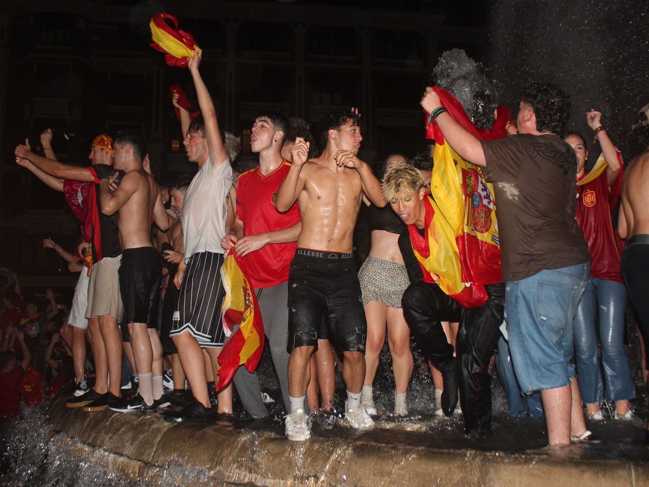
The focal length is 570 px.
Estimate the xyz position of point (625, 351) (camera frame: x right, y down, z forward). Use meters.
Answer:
(2.46, 0.88, 4.68)

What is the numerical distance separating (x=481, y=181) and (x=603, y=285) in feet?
4.74

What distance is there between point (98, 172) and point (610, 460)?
461 centimetres

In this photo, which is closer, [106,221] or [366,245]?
[106,221]

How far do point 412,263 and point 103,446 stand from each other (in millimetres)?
2878

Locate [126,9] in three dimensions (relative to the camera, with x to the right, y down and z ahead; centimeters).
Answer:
(-1123, -1329, 3195)

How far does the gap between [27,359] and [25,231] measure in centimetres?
2359

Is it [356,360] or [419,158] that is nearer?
[356,360]

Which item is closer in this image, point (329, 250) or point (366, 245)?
point (329, 250)

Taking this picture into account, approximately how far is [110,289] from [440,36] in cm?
3189

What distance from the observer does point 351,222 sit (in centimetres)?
444

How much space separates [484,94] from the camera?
28.1ft

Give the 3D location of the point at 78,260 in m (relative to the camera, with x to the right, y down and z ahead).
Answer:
(-3.18, 0.22, 7.24)

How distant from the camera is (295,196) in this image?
4.34 meters

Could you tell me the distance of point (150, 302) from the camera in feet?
16.8

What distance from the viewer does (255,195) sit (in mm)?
4957

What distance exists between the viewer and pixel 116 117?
31810 millimetres

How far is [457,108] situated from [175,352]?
3.82 m

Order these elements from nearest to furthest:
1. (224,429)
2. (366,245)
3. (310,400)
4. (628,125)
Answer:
(224,429), (310,400), (628,125), (366,245)

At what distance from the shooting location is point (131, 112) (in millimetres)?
31767

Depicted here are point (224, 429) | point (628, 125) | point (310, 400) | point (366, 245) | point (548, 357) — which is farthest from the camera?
point (366, 245)

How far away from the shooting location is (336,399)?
17.9 ft

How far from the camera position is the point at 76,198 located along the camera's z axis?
20.4 ft
